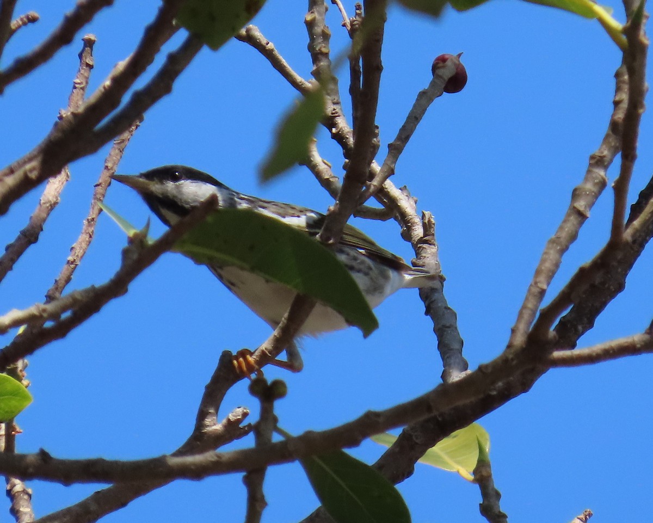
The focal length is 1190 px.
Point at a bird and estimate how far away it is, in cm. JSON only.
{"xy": [255, 288], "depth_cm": 40.8}
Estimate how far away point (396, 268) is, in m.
0.475
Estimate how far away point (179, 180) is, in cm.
44.1
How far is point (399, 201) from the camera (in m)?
0.436
